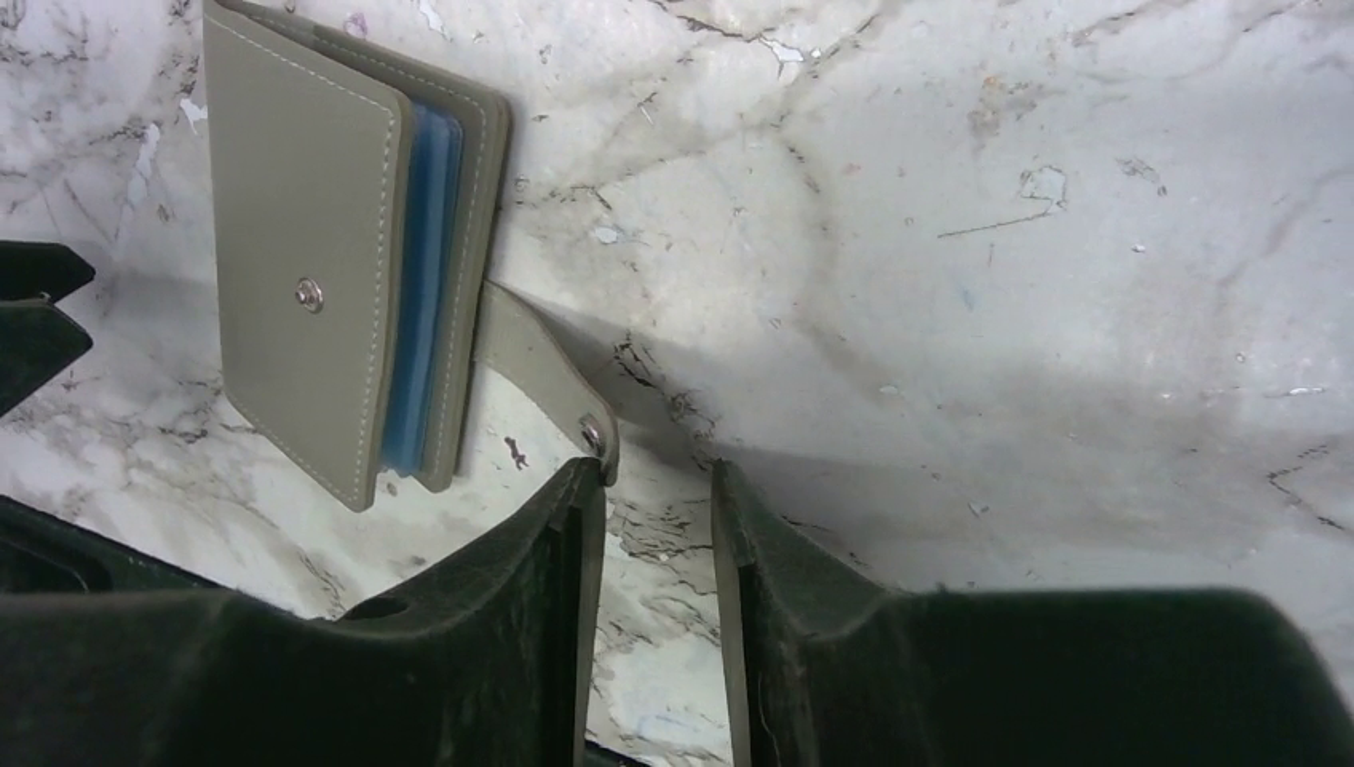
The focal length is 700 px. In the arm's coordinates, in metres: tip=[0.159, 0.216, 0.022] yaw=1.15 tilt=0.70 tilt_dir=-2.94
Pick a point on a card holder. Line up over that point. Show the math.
Card holder: at (321, 103)
Spot straight below the gripper: (679, 457)
Error right in the image ≈ -0.065 m
Error up in the image ≈ 0.076 m
Image right, in the arm's axes = (cos(yaw), sin(yaw)) = (cos(1.15), sin(1.15)) = (0.408, 0.913)
Image up, in the arm's axes = (-sin(yaw), cos(yaw)) = (-0.913, 0.408)
Move = error right × image right + error up × image up = -0.065 × (0.408, 0.913) + 0.076 × (-0.913, 0.408) = (-0.096, -0.028) m
Target = tip + move = (0.159, 0.216) + (-0.096, -0.028) = (0.063, 0.188) m
Length of the move = √((-0.096)² + (-0.028)²) = 0.100 m
Lined up before moving (within 0.02 m)? 0.100 ≥ 0.02, so no
